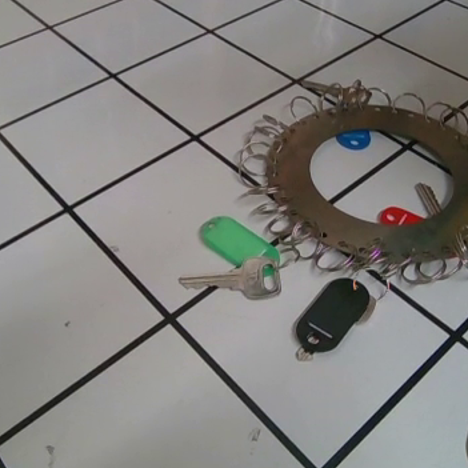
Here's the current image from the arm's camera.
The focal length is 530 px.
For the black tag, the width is 21 millimetres.
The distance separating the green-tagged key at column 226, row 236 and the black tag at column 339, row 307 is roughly 73 millimetres.
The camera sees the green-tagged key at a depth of 296 millimetres.
